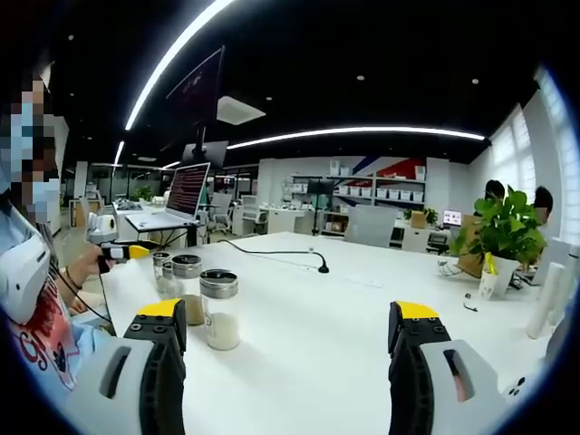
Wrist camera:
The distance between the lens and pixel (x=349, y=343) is 0.272 m.
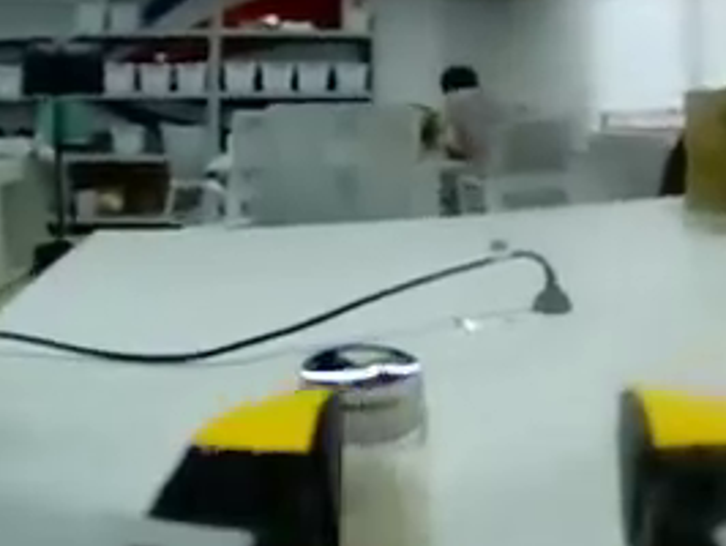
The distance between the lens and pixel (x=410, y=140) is 1.495 m.
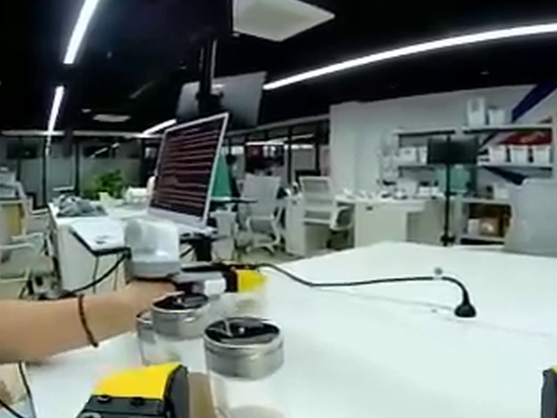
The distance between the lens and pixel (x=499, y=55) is 4.176 m.
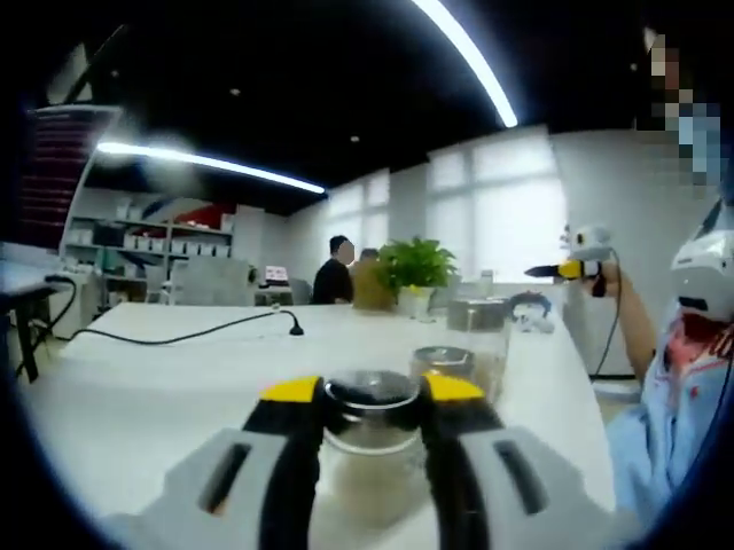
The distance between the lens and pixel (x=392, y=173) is 3.428 m.
